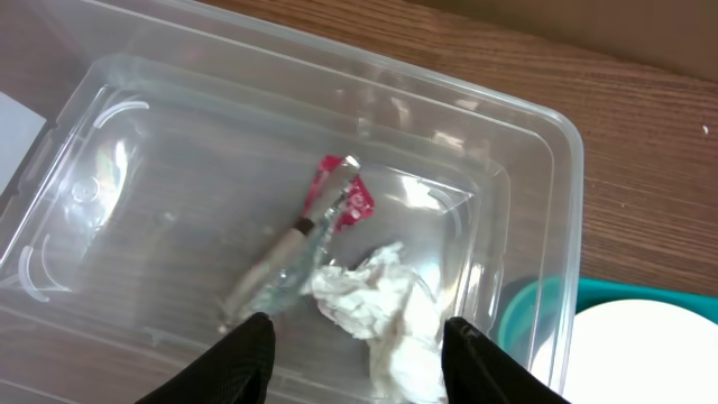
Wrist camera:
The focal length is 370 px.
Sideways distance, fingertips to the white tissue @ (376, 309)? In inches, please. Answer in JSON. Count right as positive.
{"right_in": 0.4}
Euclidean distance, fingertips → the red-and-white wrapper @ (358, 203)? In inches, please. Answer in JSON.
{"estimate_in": 5.8}
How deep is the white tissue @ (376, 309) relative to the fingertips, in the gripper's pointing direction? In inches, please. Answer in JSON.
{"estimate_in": 3.5}
